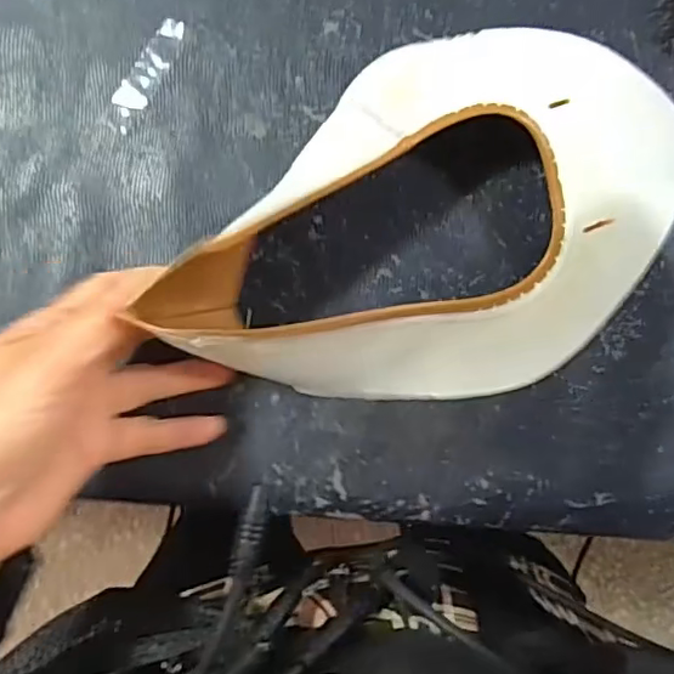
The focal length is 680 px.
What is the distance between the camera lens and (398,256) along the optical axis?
1.066ft

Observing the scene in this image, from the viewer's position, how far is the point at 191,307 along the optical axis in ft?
0.996

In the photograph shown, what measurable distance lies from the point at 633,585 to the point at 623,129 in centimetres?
88.9

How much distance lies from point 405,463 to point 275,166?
15.5 cm

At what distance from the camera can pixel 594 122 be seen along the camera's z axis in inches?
11.34

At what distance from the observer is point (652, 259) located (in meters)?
0.311

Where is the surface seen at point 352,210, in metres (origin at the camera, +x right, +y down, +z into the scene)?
(0.008, -0.062, 0.325)

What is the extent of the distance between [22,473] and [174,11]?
0.721 ft

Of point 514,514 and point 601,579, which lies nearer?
point 514,514

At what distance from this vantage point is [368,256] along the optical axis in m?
0.326

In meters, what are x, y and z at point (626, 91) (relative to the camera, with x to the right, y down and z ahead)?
(0.134, -0.114, 0.292)

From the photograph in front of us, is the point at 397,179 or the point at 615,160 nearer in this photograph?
the point at 615,160

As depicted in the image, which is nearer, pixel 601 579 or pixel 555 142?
pixel 555 142

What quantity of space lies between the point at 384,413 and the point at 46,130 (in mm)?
211

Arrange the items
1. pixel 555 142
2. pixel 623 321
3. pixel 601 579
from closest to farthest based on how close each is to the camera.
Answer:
pixel 555 142 < pixel 623 321 < pixel 601 579

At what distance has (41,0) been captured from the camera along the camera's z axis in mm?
331

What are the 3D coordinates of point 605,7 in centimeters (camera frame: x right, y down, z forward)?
(13.3, -16.3, 31.0)

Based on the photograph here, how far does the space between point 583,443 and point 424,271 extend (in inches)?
4.41

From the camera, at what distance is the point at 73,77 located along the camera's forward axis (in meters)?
0.331

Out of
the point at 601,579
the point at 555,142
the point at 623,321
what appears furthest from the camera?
the point at 601,579

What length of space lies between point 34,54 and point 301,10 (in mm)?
130

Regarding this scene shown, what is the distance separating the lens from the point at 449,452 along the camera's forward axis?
0.327 metres

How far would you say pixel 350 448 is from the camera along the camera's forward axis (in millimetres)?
328
